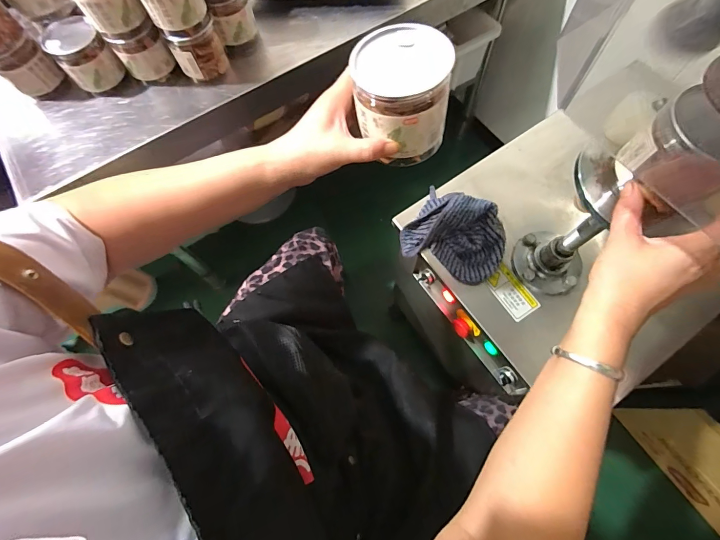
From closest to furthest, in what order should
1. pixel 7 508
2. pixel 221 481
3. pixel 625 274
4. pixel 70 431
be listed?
pixel 7 508 → pixel 70 431 → pixel 221 481 → pixel 625 274

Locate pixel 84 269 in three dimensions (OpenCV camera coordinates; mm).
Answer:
(-240, -1, 315)

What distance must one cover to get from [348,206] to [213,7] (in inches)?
31.08

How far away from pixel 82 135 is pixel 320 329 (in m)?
0.519

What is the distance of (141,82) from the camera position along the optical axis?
64.9 cm

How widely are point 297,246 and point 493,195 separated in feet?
1.250

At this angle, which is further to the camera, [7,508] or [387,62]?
[387,62]

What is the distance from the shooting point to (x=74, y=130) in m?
0.614

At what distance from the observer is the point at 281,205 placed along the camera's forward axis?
132.2cm

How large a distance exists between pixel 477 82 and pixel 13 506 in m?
1.422

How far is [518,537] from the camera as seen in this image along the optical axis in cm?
26.1

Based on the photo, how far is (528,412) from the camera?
0.307m

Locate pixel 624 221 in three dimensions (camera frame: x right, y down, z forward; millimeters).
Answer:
(224, -41, 302)

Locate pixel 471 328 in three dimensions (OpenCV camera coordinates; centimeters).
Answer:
(21.7, 11.3, 69.6)

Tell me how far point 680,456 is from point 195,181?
1.254 m

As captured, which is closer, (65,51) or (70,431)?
(70,431)

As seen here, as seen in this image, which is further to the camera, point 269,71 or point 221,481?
point 269,71

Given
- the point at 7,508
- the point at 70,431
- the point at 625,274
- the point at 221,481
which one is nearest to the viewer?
the point at 7,508

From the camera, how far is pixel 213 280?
1.143m

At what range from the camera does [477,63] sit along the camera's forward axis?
98.1 cm

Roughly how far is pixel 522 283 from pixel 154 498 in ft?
1.801

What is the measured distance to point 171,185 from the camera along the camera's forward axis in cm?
34.8

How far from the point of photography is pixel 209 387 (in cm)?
29.4
